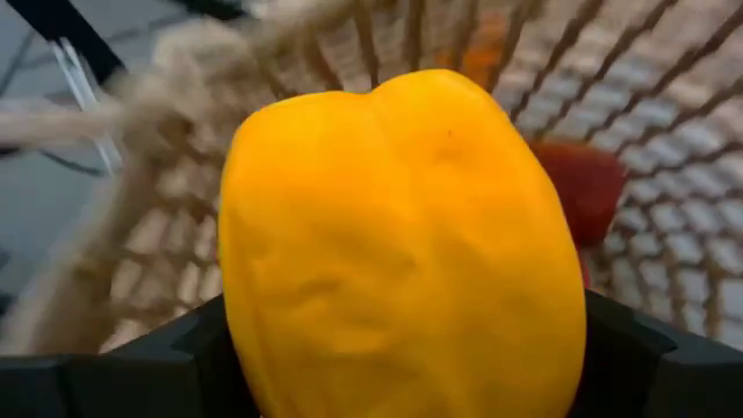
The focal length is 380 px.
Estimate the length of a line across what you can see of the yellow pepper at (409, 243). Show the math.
Actual size ≈ 6.2 cm
Opposite edges: (221, 243), (572, 243)
Size in the image = 572 − 221 = 351 px
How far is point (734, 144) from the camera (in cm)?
19.2
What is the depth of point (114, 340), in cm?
14.4
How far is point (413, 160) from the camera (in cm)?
6.6
